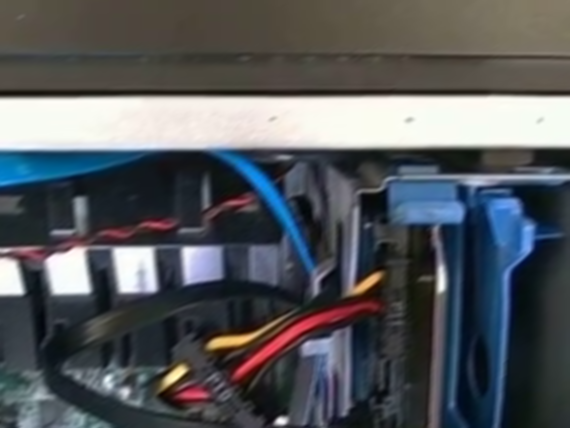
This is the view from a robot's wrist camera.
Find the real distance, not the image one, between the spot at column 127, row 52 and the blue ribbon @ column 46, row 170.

3.4 centimeters.

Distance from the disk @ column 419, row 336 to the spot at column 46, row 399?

19.7 centimeters.

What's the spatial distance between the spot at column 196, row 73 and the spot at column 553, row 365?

14.4 centimeters.

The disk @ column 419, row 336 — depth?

19.2 centimeters.

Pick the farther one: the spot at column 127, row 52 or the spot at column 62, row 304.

The spot at column 62, row 304.

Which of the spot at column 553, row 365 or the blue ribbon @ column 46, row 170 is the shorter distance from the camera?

The blue ribbon @ column 46, row 170.

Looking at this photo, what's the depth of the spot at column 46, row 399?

32.7 centimeters.

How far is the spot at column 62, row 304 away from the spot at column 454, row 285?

12.2 centimeters.

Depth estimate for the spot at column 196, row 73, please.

15.9 centimeters.

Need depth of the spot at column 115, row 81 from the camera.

15.9 centimeters.

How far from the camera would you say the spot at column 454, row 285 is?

22.5 centimeters.

